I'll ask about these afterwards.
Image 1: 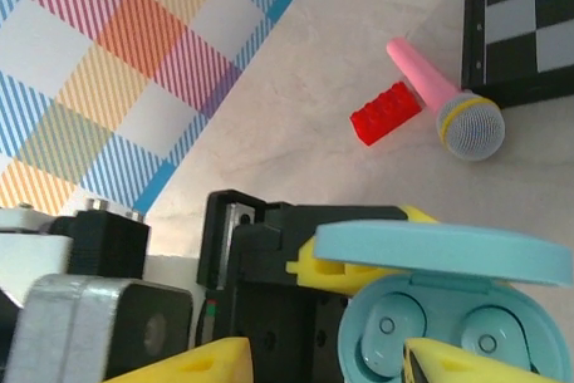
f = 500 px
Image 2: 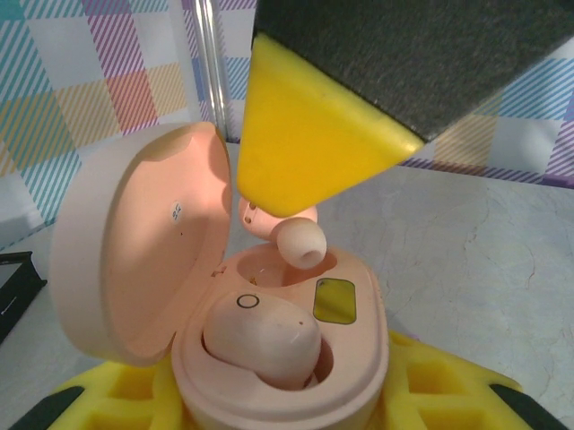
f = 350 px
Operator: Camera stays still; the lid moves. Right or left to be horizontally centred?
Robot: Right
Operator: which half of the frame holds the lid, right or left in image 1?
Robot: Right
